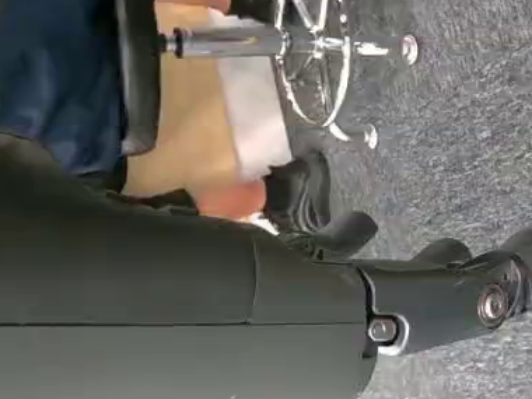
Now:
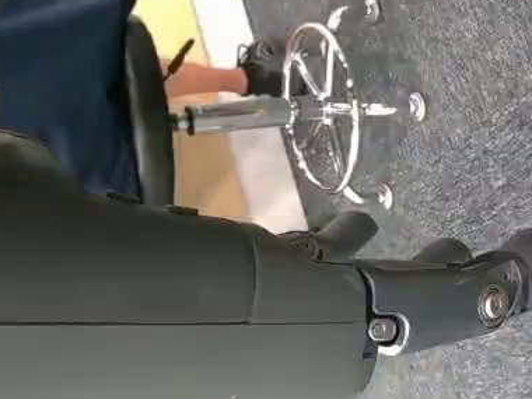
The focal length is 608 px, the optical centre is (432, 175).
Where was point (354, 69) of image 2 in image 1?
[349, 4]
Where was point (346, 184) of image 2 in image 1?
[332, 120]
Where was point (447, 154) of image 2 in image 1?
[435, 101]
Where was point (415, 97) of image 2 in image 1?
[408, 39]
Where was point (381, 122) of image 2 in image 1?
[372, 61]
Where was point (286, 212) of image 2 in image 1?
[271, 140]
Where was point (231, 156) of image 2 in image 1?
[219, 81]
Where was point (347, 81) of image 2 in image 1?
[341, 17]
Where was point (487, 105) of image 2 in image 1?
[480, 56]
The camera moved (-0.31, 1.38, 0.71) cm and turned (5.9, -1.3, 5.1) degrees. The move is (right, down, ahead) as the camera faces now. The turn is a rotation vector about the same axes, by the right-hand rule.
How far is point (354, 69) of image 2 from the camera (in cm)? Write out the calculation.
Same point in image 1: (349, 4)
Lens distortion: small
With the camera's turn undone = (349, 4) rotated by (-5.9, 1.3, -5.1) degrees = (353, 77)
Disparity in y = 77 - 69 = 8 px, too small to triangulate
Depth ≈ 113.8 cm
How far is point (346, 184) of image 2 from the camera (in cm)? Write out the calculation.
Same point in image 1: (332, 120)
Lens distortion: small
With the camera's turn undone = (332, 120) rotated by (-5.9, 1.3, -5.1) degrees = (345, 191)
Disparity in y = 191 - 184 = 7 px, too small to triangulate
Depth ≈ 119.4 cm
